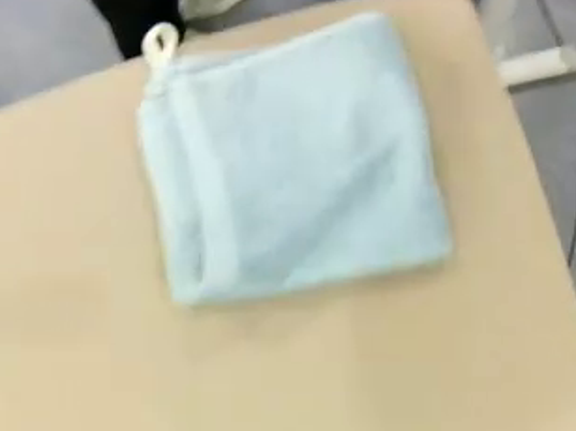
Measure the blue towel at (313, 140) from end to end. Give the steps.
Physical span ~ 18.5 cm
Edge pixels: (148, 173), (424, 118)
Span in the image = sqrt((424 - 148)**2 + (173 - 118)**2) = 281 px
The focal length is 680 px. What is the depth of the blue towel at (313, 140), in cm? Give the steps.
Depth = focal length * physical span / span in the image = 680 * 18.5 / 281 = 44.8 cm
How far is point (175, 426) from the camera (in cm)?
44.0
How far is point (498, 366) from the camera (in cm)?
43.2
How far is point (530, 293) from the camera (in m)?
0.43
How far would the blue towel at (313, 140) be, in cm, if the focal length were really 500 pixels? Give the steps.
Depth = focal length * physical span / span in the image = 500 * 18.5 / 281 = 32.9 cm
